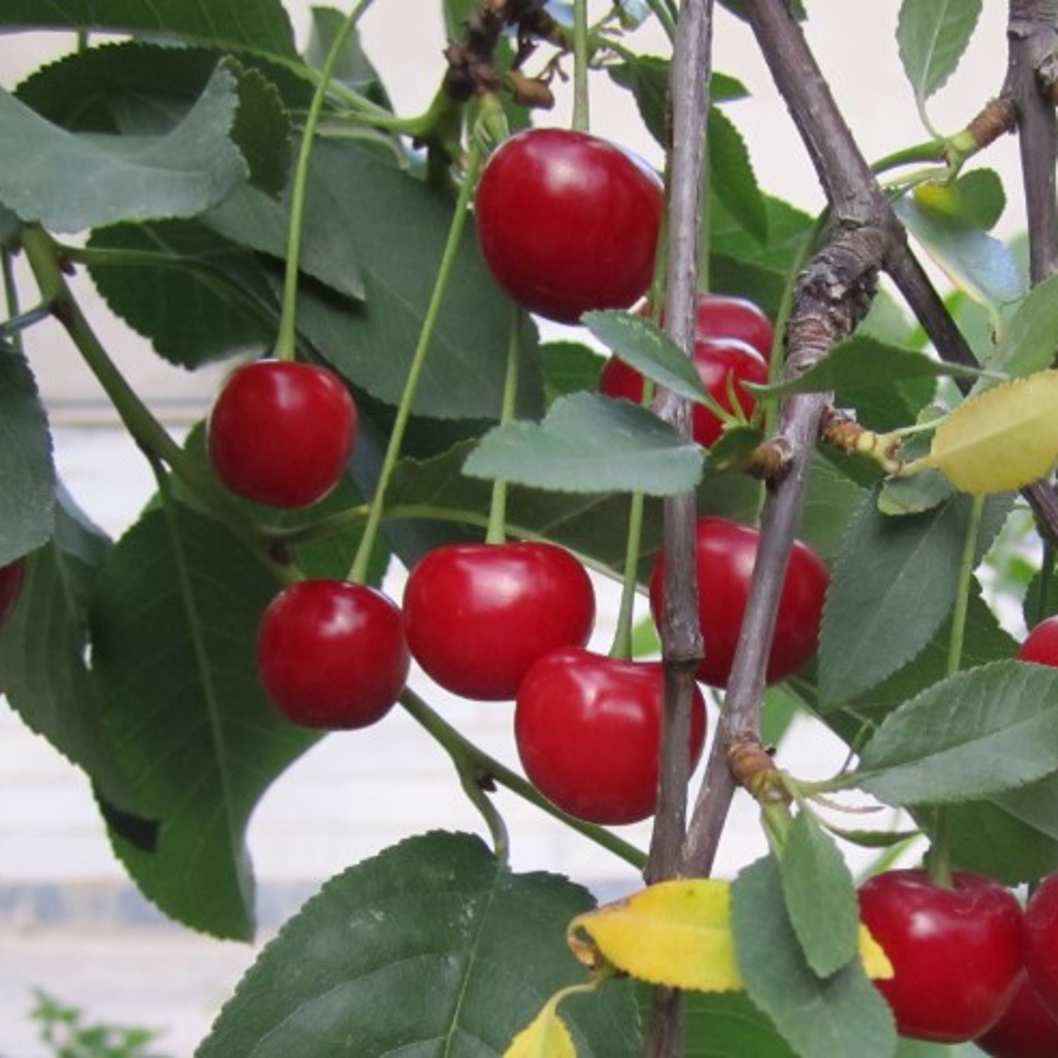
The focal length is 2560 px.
**Question:** nearer the camera? point (162, 704) or the green cherry stem located at (420, 358)
**Answer:** The green cherry stem located at (420, 358).

**Question:** How much further from the lens than point (532, 454) is point (220, 33)?
**Answer:** ~0.101 m.

**Question:** What distance is point (370, 631) from the camera at?
**Answer:** ~0.294 m.

**Question:** how far between the green cherry stem located at (420, 358) and point (162, 704)
**Answer:** ~0.100 m.

**Question:** how far between point (532, 454) and point (370, 631)
**Answer:** ~0.079 m.

